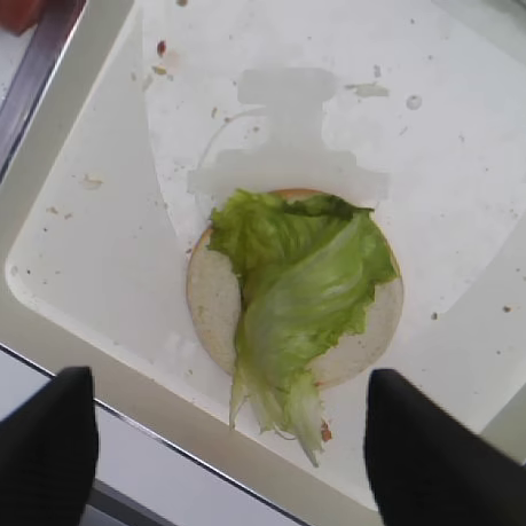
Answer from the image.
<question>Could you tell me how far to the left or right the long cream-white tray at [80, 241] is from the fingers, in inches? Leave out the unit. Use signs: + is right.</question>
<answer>-2.7</answer>
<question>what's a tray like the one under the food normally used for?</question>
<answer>it's used for holding or carrying food and other items.</answer>
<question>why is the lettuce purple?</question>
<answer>it's not purple, it's green</answer>
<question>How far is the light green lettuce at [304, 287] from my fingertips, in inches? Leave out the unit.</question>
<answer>4.0</answer>
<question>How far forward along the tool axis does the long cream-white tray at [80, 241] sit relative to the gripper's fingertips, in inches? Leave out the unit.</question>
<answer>5.7</answer>
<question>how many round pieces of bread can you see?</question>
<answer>just one</answer>
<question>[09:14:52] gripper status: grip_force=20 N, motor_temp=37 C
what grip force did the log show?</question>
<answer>20 N</answer>
